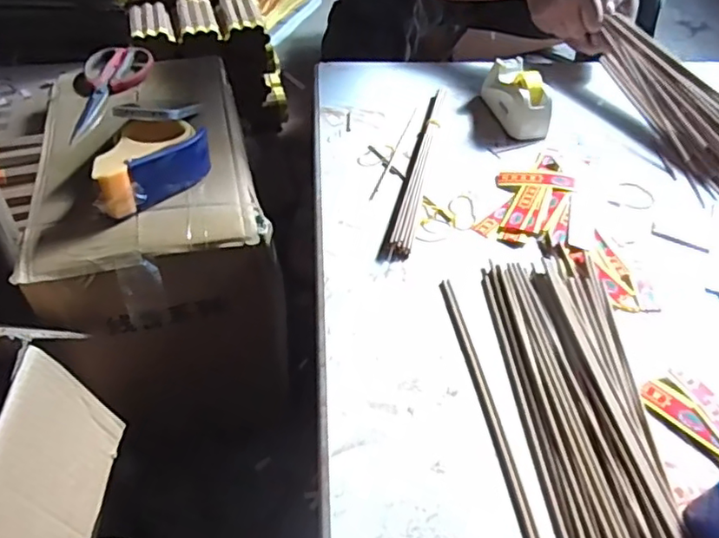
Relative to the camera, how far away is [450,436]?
478mm

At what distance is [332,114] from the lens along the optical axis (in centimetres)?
77.5

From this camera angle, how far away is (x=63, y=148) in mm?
773

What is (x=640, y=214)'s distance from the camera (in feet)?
2.169

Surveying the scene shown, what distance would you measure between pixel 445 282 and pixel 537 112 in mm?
294

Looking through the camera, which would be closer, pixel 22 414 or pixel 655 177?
pixel 22 414

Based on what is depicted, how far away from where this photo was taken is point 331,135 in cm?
74.5

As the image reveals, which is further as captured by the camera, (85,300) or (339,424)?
(85,300)

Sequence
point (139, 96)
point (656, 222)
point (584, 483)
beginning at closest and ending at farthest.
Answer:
point (584, 483)
point (656, 222)
point (139, 96)

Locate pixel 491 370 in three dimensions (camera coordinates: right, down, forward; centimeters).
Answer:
(11.5, 8.8, 51.7)

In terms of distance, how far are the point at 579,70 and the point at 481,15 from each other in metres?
0.434

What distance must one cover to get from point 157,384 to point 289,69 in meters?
1.161

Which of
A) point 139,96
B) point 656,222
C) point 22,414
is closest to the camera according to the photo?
point 22,414

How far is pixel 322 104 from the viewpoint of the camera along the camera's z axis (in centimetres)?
78.9

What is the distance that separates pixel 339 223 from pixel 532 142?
286 millimetres

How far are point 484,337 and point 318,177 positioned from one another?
281 mm

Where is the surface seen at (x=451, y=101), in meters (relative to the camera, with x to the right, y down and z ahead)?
(0.124, -0.227, 0.802)

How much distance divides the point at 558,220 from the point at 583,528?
32.6 centimetres

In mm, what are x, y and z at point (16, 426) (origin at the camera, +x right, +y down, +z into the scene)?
(-289, 133, 500)

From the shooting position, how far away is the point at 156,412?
32.91 inches

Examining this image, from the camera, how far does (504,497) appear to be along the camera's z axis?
1.454 ft

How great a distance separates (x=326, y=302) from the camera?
563 mm

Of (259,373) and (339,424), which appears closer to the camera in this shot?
(339,424)
